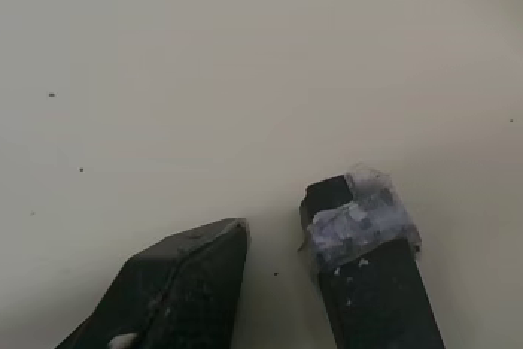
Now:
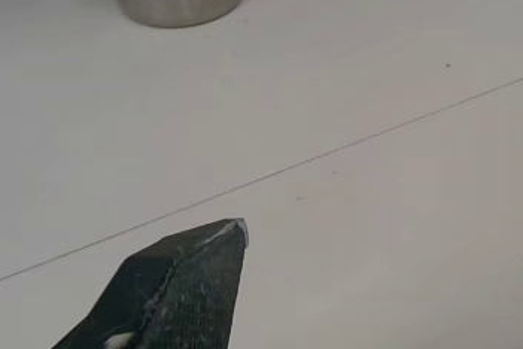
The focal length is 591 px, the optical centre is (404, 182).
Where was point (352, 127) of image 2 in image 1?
out of view
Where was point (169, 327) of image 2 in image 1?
on the gripper
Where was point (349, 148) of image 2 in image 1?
out of view
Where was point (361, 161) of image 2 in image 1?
out of view
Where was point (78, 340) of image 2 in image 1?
on the gripper
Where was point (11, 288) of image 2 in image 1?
out of view
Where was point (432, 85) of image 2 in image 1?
out of view
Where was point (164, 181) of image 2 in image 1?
out of view
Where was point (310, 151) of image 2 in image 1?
out of view
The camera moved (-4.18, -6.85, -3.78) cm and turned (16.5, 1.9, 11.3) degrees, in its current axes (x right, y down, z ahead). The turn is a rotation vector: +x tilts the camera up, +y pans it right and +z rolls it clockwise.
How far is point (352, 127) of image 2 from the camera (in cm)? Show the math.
Same point in image 1: out of view, so can't triangulate
Depth ≈ 27.9 cm
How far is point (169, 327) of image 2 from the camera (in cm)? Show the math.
Same point in image 1: it moves with the camera, so can't triangulate
Depth ≈ 7.0 cm
